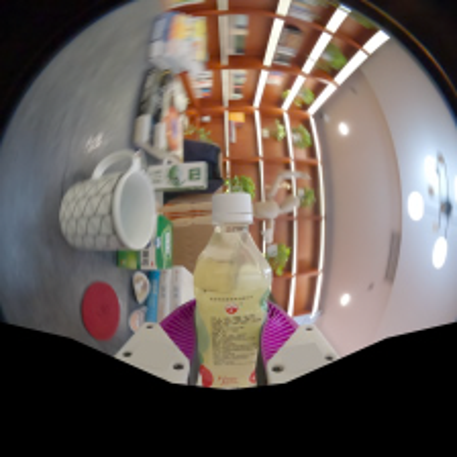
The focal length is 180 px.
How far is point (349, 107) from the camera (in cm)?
143.2
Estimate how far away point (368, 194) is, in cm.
154.6
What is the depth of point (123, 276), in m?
0.253
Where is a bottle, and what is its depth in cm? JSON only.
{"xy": [231, 278], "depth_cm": 9.4}
